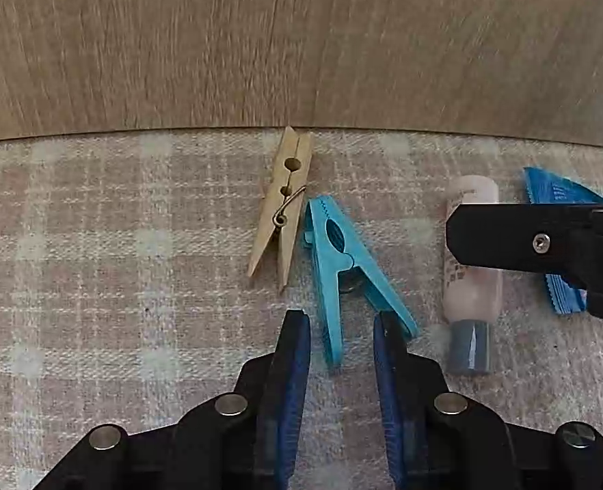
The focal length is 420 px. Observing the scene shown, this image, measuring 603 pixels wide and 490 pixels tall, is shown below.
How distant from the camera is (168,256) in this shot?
0.439 ft

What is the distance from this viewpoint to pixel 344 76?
141 mm

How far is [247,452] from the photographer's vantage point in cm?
7.2

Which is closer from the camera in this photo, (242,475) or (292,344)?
(242,475)

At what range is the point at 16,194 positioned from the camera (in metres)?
0.133

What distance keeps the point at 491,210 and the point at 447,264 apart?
34 mm

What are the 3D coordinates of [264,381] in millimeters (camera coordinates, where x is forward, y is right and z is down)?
(89, -8, 30)

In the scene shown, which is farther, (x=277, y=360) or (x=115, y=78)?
(x=115, y=78)

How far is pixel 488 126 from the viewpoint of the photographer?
16.9 centimetres

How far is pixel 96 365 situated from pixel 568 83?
0.215m

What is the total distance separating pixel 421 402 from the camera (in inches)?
2.88

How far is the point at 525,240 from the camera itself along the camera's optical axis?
0.094 m

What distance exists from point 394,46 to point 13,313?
16.1 cm

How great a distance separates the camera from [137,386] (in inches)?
4.58

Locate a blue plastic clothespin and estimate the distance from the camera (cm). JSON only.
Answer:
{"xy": [345, 269], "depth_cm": 12.8}

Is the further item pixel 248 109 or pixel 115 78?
pixel 248 109

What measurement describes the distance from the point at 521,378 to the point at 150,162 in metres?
0.157

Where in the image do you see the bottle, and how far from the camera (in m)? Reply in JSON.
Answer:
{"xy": [472, 290], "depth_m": 0.126}

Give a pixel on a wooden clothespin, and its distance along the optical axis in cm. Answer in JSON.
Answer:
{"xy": [284, 208], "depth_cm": 13.4}

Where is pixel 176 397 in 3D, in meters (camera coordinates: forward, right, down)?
(0.117, -0.038, 0.046)
